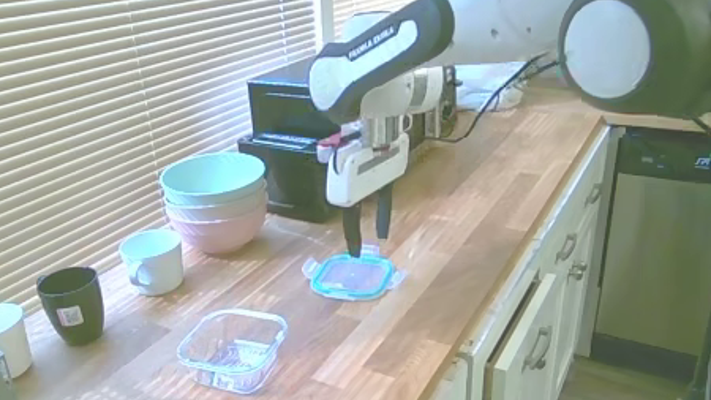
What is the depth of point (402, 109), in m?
0.782
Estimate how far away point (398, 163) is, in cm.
97.9
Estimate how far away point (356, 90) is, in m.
0.706
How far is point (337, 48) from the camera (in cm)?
72.4
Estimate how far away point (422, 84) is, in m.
0.768
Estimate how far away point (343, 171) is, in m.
0.848
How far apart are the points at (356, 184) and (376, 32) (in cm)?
26.1
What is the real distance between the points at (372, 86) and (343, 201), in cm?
21.3
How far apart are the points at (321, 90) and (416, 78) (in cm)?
11.9
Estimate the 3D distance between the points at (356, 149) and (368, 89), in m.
0.178
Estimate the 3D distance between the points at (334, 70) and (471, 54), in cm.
18.0
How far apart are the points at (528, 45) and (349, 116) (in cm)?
24.0
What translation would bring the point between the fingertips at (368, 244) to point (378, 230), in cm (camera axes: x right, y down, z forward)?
1.7, -2.3, 3.0
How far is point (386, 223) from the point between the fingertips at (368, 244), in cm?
4.7
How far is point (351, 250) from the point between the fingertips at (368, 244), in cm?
4.8
